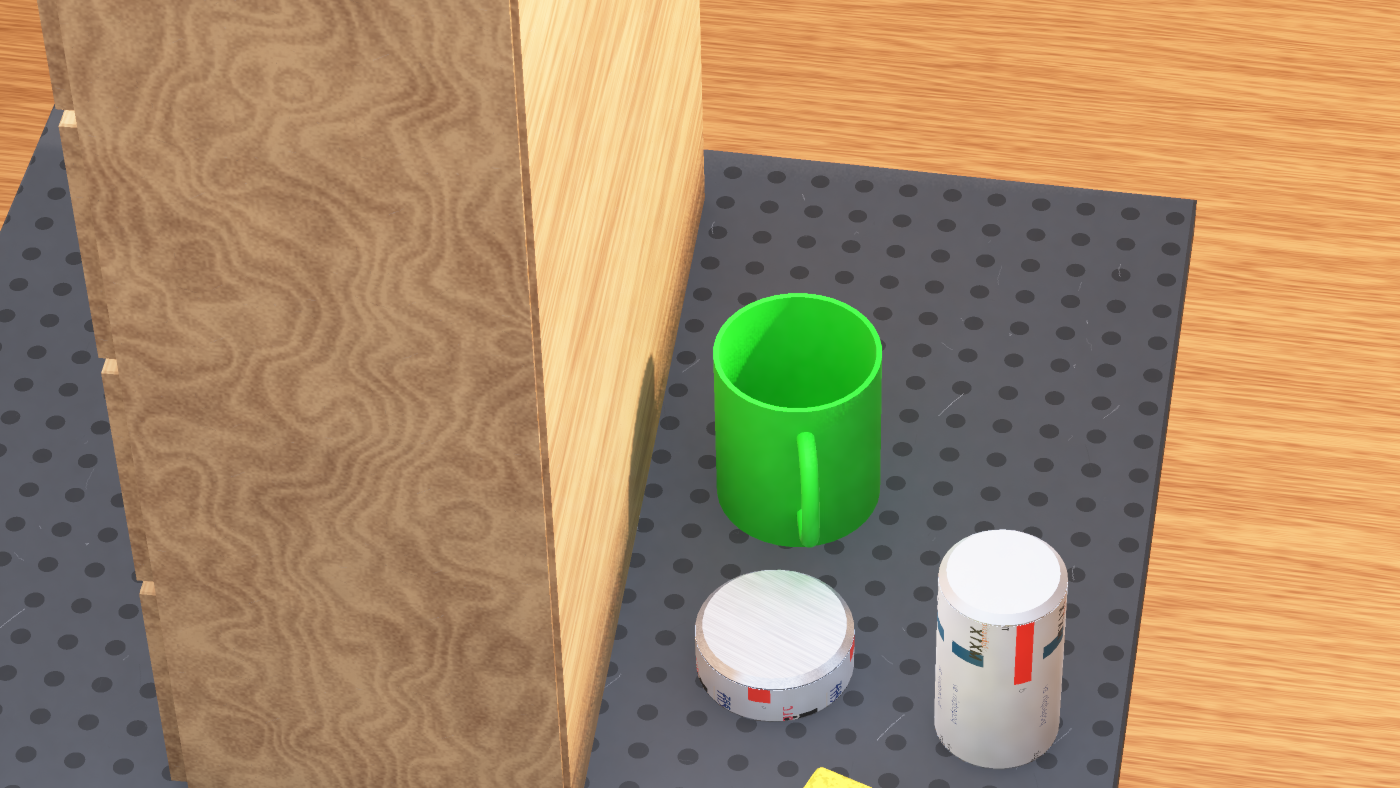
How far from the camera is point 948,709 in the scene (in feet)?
7.212

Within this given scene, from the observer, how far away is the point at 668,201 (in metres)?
2.359

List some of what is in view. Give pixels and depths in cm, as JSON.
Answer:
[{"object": "can", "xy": [774, 645], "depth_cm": 223.4}]

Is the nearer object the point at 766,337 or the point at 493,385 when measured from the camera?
the point at 493,385

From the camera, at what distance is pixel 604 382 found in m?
2.160

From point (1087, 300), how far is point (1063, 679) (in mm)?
293

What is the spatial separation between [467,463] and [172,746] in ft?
0.977

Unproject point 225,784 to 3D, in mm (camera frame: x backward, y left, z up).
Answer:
(-2197, 247, -204)

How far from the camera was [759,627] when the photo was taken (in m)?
2.243

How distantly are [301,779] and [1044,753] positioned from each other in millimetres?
389

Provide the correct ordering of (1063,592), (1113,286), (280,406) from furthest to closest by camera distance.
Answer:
(1113,286), (1063,592), (280,406)

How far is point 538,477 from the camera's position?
6.547 ft

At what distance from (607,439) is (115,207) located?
37.2cm

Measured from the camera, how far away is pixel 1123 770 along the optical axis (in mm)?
3114

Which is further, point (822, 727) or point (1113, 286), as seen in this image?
point (1113, 286)

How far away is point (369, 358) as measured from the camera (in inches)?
76.93

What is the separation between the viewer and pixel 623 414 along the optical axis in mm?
2245

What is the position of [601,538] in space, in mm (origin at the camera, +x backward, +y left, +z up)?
(-2199, 51, -75)
